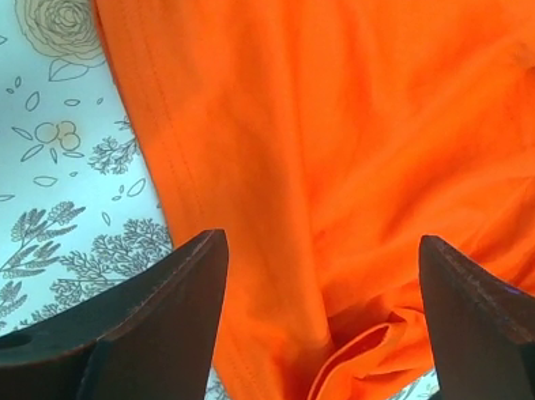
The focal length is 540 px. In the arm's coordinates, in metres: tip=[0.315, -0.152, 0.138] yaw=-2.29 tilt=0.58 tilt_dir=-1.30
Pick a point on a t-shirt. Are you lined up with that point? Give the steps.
T-shirt: pixel (373, 49)
Where the gripper would land: (240, 127)
Gap right in the image: about 0.066 m
Gap up in the image: about 0.032 m
Image right, in the arm's axes = (cos(yaw), sin(yaw)) = (cos(-2.29), sin(-2.29)) = (-0.659, -0.752)
Image up, in the arm's axes = (-sin(yaw), cos(yaw)) = (0.752, -0.659)
Move = gap right * image right + gap up * image up = 0.066 * (-0.659, -0.752) + 0.032 * (0.752, -0.659) = (-0.019, -0.071) m
New position = tip + move = (0.315, -0.152) + (-0.019, -0.071) = (0.296, -0.223) m
Distance to move = sqrt((-0.019)^2 + (-0.071)^2) = 0.073 m
Lined up (within 0.02 m)? 0.073 >= 0.02, so no
